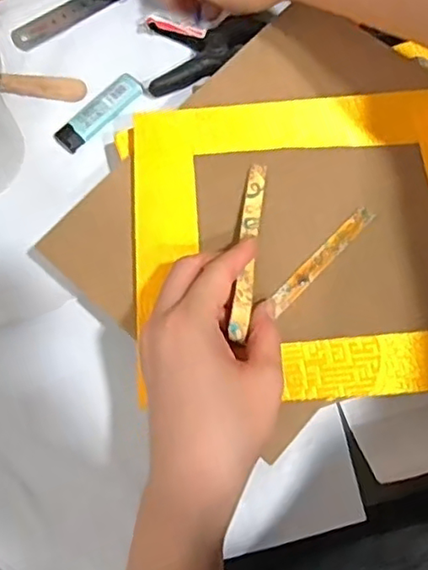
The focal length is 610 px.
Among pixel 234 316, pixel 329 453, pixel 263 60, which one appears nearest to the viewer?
pixel 234 316

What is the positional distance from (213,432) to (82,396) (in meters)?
0.144

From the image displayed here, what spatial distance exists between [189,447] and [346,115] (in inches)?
9.73

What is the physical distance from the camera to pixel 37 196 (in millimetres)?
466

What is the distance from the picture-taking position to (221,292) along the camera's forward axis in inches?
12.84

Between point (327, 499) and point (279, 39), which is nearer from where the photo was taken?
point (327, 499)

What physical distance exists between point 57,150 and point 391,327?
281 millimetres

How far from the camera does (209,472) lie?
0.973ft

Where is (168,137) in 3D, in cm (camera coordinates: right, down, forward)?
(-3.2, -10.1, 41.7)

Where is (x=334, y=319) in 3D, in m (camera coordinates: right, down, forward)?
(0.073, 0.021, 0.379)

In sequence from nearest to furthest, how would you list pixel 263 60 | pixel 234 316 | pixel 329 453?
pixel 234 316 < pixel 329 453 < pixel 263 60

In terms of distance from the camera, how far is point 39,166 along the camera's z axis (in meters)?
0.470

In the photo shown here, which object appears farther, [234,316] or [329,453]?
[329,453]

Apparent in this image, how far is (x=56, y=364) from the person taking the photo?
422mm

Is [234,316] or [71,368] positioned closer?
[234,316]

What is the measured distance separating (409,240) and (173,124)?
17.5 cm

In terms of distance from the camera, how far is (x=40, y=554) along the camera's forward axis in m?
0.377

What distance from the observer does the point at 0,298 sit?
1.444 ft

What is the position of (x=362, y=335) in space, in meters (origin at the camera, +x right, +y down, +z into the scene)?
(0.090, 0.030, 0.376)

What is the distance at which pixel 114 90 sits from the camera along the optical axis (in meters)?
0.481

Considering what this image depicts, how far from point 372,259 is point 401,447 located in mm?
117

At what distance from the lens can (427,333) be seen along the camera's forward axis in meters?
0.370

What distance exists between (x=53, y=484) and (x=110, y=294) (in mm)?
126
